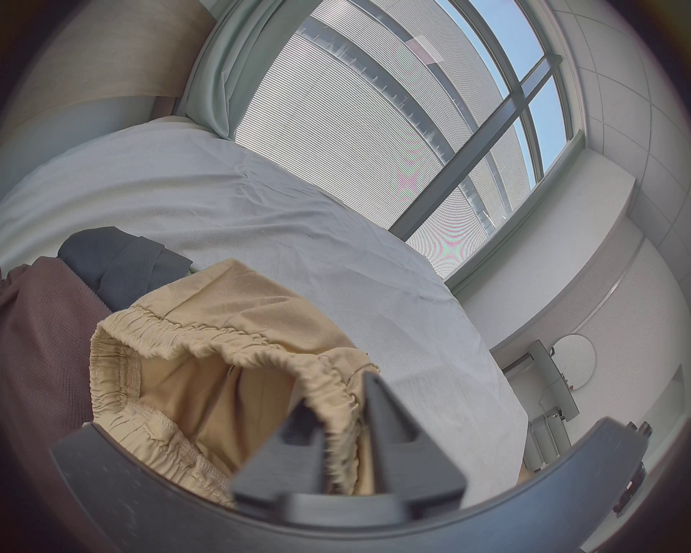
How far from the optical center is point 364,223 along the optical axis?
988mm

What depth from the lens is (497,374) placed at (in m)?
0.72

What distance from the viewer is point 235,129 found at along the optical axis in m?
0.65

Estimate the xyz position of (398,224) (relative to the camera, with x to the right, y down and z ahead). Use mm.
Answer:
(425, -418, 1439)

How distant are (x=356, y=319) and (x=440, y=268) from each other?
5.811 feet

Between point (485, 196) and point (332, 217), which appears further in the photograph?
point (485, 196)

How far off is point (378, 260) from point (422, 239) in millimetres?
994

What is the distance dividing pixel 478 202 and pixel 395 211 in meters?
0.79

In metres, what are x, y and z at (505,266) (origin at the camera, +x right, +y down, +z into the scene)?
(1.684, -0.104, 1.584)

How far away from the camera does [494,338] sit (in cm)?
151.9

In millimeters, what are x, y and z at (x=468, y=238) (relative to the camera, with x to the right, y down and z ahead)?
(1217, -379, 1619)

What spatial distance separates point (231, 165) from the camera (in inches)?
18.42

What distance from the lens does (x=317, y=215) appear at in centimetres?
61.5

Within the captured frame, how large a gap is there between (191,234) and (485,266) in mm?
2310

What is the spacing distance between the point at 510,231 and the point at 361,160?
1.69 metres

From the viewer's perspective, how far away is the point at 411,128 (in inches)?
36.81

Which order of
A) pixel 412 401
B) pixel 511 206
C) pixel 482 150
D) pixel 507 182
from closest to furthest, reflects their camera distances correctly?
1. pixel 412 401
2. pixel 482 150
3. pixel 507 182
4. pixel 511 206

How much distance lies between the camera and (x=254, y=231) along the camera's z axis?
0.33 meters

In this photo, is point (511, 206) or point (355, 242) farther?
point (511, 206)

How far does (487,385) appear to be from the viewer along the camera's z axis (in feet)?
1.73

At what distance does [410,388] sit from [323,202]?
0.75 metres

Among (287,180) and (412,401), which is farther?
(287,180)

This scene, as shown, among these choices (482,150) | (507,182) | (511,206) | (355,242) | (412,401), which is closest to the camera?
(412,401)
